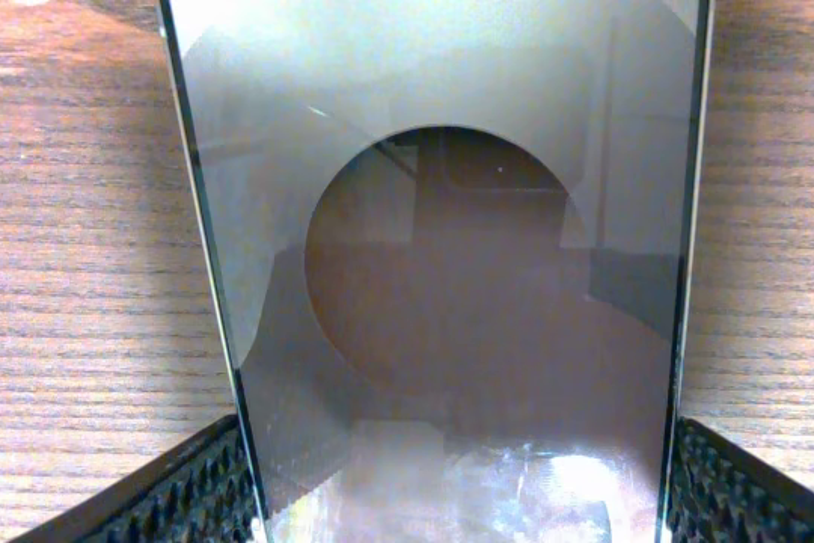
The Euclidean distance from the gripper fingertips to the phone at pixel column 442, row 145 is 6 cm.
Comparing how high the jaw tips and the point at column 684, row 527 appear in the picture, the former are higher.
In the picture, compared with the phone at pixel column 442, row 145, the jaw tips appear lower.
